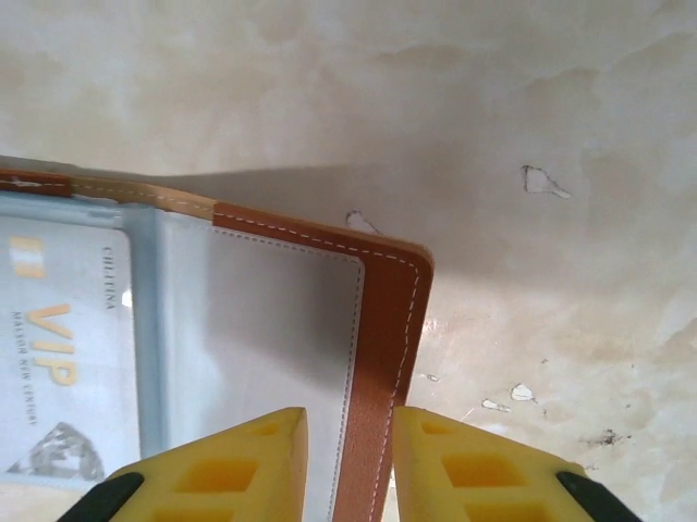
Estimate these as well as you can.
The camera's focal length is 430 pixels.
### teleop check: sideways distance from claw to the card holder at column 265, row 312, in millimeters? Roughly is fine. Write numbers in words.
Left: twenty-three millimetres

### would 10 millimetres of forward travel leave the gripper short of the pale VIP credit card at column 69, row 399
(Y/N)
Y

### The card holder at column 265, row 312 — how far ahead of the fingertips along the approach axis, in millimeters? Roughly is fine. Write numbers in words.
Thirty millimetres

